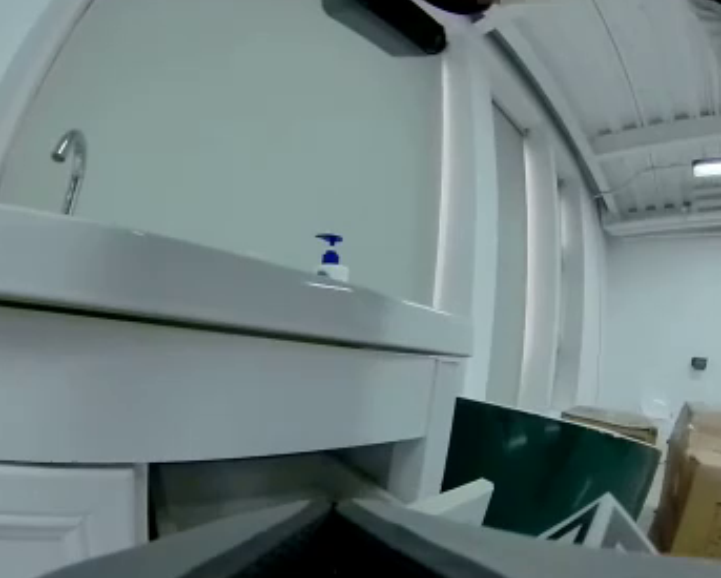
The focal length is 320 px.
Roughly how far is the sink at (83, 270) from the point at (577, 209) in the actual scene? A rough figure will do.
361 centimetres

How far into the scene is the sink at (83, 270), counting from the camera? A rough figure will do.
14 centimetres

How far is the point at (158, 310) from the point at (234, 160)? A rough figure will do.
89 centimetres

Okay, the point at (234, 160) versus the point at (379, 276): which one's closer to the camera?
The point at (234, 160)

